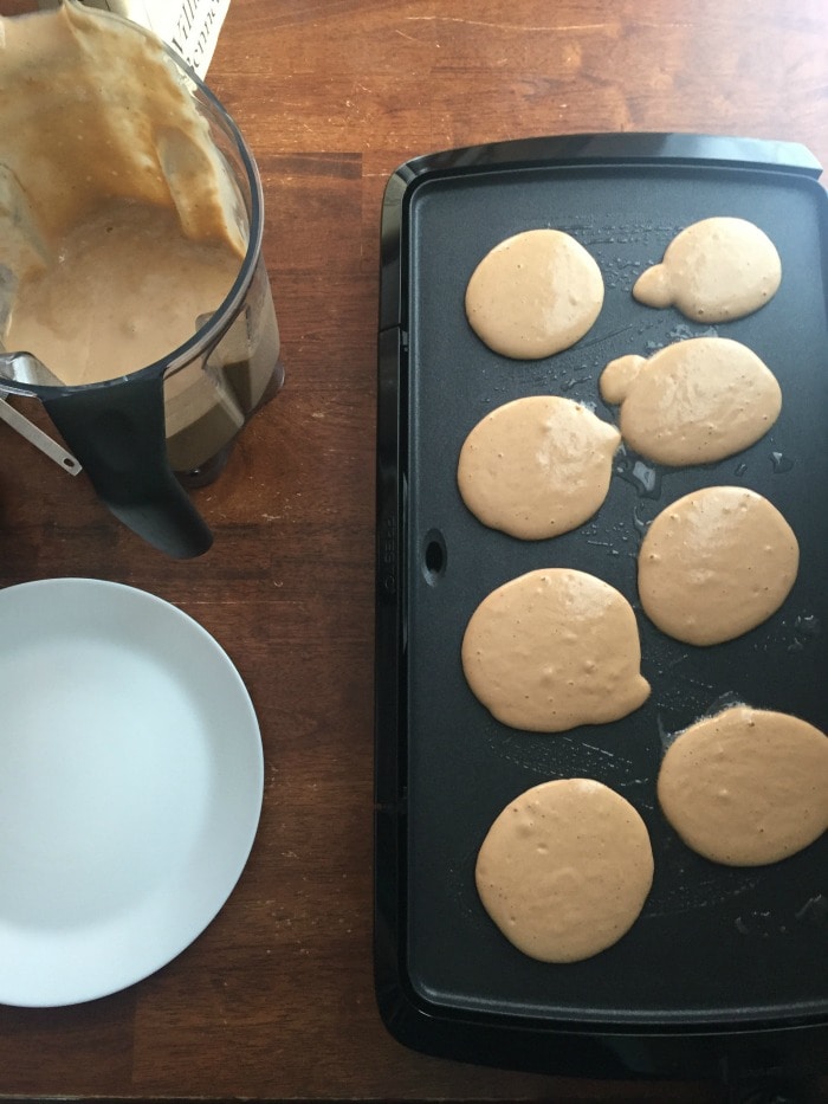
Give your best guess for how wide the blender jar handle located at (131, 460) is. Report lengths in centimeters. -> The blender jar handle located at (131, 460): about 4.2 centimeters.
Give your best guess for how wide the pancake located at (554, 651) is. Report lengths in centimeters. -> The pancake located at (554, 651): about 10.8 centimeters.
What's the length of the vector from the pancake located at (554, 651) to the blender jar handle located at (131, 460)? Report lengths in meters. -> They're about 0.294 meters apart.
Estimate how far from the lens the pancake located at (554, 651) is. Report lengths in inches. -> 34.3 inches or so.
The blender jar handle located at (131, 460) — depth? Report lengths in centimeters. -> Estimated at 72.0 centimeters.
